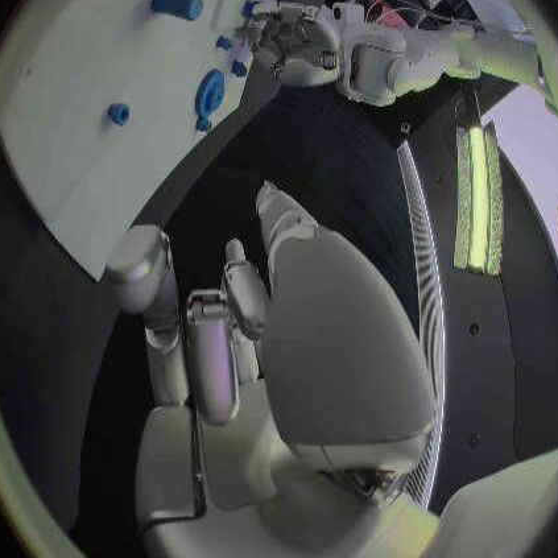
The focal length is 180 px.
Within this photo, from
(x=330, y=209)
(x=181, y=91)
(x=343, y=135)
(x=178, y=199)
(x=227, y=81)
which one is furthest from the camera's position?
(x=343, y=135)

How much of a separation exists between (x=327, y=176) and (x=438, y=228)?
1.31m

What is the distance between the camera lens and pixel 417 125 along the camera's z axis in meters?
1.93

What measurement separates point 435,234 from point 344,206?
116.5 centimetres

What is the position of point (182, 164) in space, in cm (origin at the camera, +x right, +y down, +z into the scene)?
(-17.6, -16.5, 27.4)

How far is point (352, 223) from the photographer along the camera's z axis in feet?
3.68

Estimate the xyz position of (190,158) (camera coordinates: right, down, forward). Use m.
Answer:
(-0.171, -0.183, 0.291)

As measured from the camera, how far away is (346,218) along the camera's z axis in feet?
3.60

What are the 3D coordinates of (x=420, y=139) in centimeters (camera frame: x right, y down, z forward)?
(216.1, -172.5, 189.6)

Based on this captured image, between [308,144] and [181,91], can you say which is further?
[308,144]

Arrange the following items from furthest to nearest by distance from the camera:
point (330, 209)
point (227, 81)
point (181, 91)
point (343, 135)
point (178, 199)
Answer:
point (343, 135) > point (330, 209) > point (178, 199) > point (227, 81) > point (181, 91)

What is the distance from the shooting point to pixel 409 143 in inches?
83.11

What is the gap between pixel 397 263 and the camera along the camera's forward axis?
1.28m

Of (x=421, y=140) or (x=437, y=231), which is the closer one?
(x=437, y=231)

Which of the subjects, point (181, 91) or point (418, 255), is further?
point (418, 255)

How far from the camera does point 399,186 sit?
183.5cm

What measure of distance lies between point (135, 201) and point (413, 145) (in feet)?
10.97

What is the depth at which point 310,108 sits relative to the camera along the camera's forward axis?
4.438 feet

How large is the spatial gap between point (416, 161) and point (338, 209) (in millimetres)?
2035

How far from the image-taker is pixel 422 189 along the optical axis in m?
1.68

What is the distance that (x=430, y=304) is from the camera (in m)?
1.22

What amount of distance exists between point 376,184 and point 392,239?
0.49 m

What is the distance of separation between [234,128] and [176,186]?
0.805 ft
